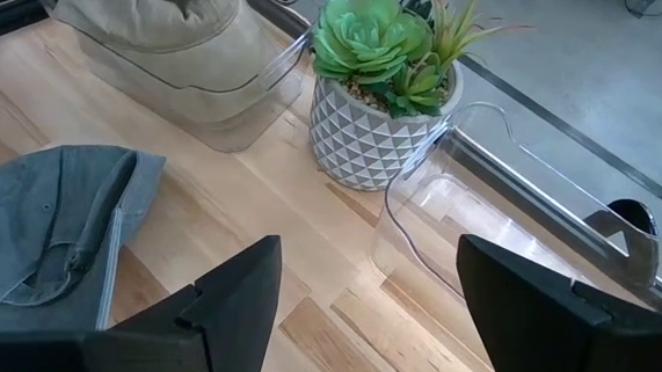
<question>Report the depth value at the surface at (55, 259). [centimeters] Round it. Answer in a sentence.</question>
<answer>Looking through the camera, the surface at (55, 259) is about 32 centimeters away.</answer>
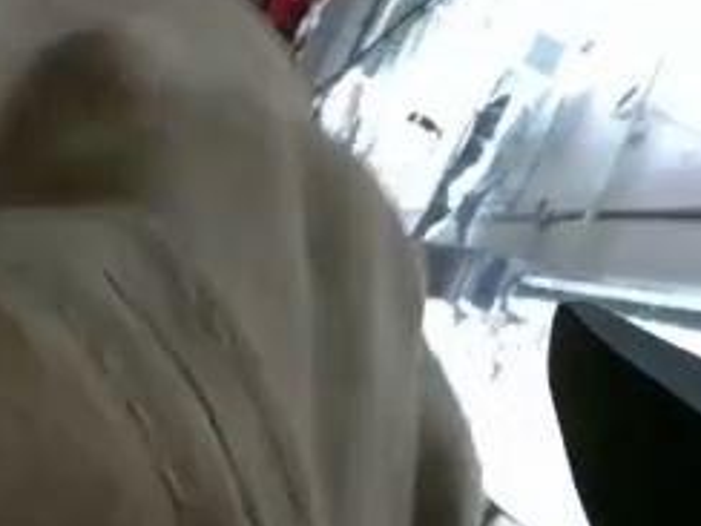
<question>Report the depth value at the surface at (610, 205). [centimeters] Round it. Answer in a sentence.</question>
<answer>Looking through the camera, the surface at (610, 205) is about 388 centimeters away.</answer>
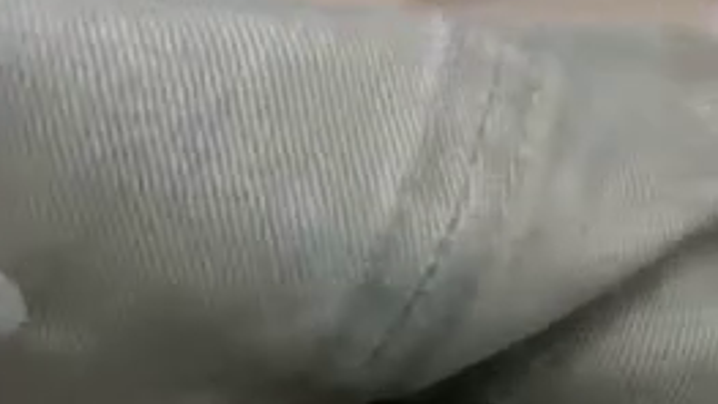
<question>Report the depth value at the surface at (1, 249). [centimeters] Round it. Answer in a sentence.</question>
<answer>Looking through the camera, the surface at (1, 249) is about 10 centimeters away.</answer>
